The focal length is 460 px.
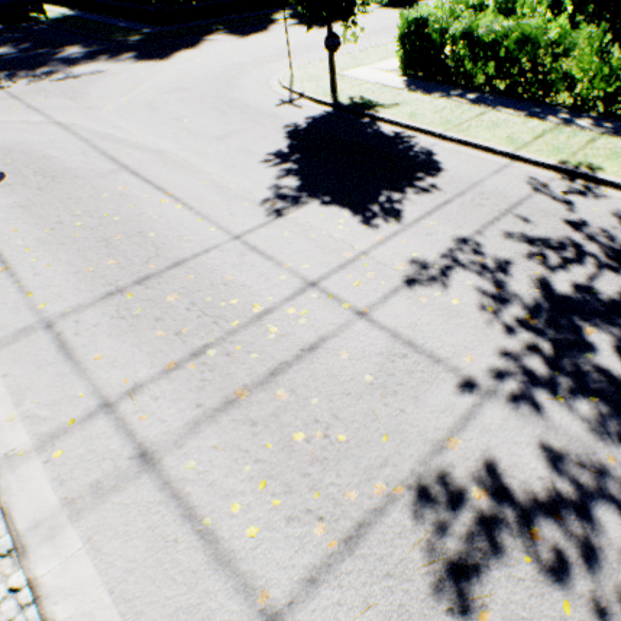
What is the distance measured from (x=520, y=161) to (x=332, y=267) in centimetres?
493

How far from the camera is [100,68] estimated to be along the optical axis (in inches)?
674

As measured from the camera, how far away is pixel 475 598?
3.33 metres

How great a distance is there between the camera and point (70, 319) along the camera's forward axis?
6242 mm

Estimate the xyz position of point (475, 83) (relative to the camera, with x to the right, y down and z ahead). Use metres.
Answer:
(4.82, -6.66, 12.52)

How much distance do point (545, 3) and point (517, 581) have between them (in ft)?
67.0

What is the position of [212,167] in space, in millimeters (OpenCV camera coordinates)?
(-1960, -2953, 9523)

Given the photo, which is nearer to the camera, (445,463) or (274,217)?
(445,463)

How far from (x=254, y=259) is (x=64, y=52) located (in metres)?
18.9

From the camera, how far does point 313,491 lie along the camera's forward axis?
4105 millimetres

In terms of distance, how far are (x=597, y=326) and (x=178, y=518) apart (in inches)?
186

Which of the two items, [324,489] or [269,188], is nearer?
[324,489]

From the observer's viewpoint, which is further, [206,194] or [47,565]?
[206,194]

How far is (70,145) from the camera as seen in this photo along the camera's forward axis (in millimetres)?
11132

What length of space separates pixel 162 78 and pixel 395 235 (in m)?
12.3

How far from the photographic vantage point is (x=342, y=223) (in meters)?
7.36

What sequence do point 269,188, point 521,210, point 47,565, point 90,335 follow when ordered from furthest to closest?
point 269,188
point 521,210
point 90,335
point 47,565

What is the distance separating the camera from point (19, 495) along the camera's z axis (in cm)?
447

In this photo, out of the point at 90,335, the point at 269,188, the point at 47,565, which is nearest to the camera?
the point at 47,565

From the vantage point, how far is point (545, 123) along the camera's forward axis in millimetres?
9593

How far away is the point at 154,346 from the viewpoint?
5680 mm

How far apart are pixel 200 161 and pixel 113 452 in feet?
22.3

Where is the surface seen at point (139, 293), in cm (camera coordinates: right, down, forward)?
(-223, -27, 651)
